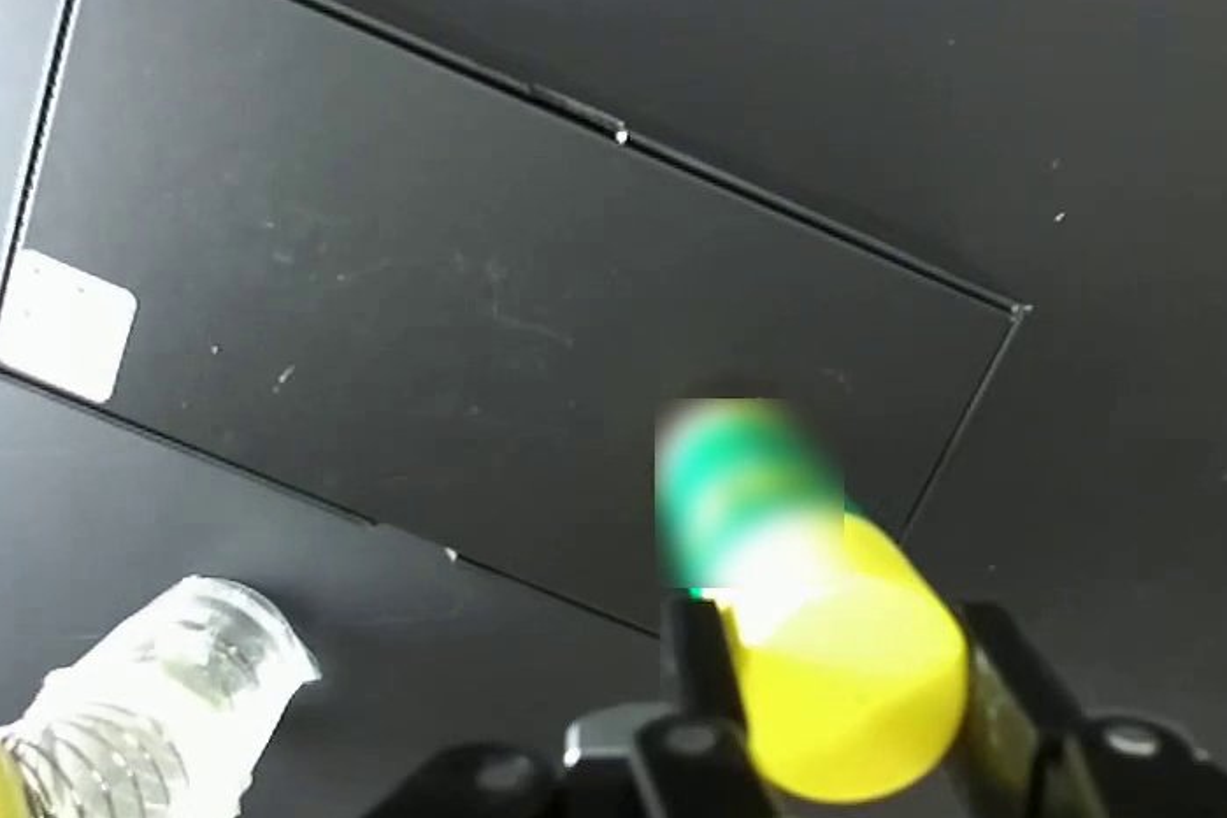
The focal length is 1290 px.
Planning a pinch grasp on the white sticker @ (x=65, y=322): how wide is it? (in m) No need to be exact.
0.03 m
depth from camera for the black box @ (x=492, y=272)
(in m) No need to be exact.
0.26 m
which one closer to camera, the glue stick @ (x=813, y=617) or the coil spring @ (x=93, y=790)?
the glue stick
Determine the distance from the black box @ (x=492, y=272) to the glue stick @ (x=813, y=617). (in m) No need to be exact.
0.13 m
